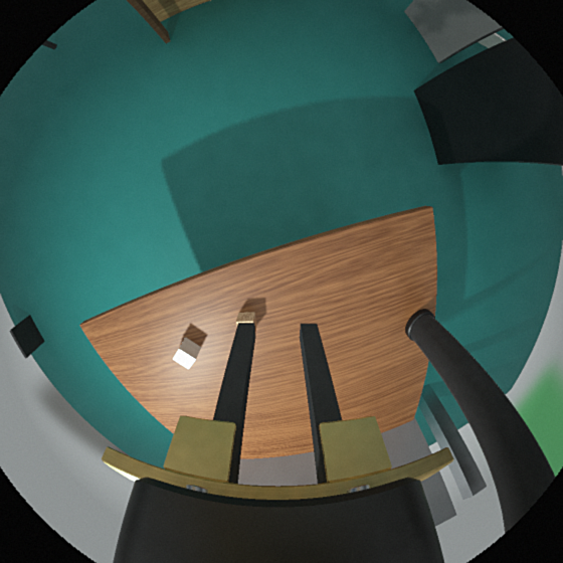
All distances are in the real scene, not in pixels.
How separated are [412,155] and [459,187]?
0.432 metres

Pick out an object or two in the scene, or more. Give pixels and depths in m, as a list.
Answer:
- block (246,318): 0.411 m

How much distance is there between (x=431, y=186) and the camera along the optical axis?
920 millimetres

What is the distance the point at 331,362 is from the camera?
494 millimetres

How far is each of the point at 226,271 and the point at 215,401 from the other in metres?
0.434

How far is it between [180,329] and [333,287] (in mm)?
362

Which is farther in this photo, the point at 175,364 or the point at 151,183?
the point at 151,183

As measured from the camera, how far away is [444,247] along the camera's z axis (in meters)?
1.060

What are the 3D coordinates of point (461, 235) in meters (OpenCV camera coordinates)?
(1.223, -0.310, 1.026)

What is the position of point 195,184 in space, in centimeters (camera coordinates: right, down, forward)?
(-43.6, -49.2, 92.4)

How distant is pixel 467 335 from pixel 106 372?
3579mm

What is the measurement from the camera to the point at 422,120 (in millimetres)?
763

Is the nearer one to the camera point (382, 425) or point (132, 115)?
point (382, 425)

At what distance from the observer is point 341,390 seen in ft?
1.777

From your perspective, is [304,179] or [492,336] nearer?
[304,179]

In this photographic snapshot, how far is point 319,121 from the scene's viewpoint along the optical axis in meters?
0.813

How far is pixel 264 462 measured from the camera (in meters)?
0.722

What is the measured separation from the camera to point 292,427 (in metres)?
0.620
